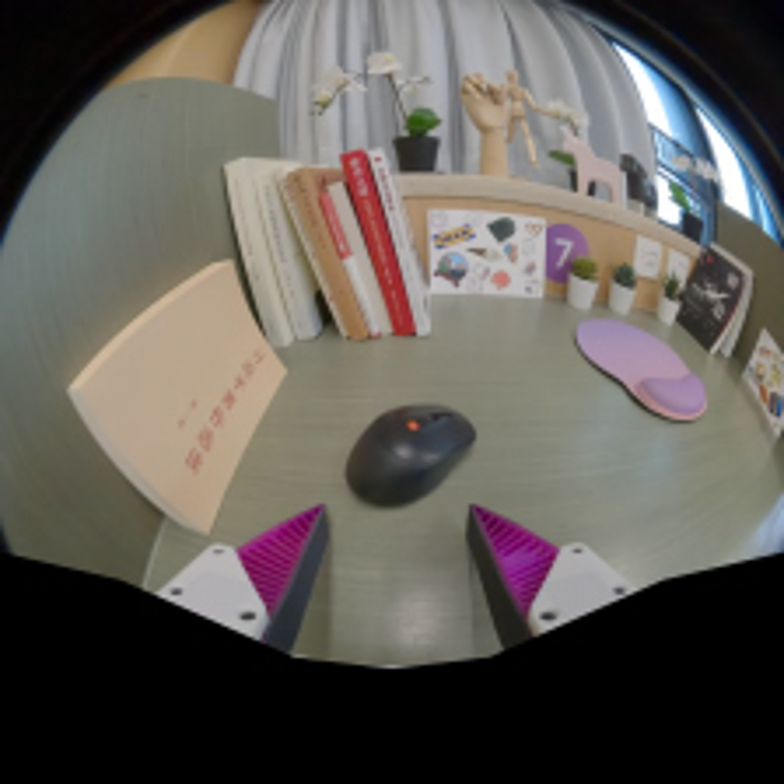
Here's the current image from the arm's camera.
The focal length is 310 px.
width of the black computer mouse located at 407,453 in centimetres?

6.1

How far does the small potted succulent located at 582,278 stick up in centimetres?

8.2

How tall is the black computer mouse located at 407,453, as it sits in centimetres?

4.0

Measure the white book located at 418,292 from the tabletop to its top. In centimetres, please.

22.8

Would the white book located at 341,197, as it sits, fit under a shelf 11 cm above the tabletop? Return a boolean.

False

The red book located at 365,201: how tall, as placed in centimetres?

23.0

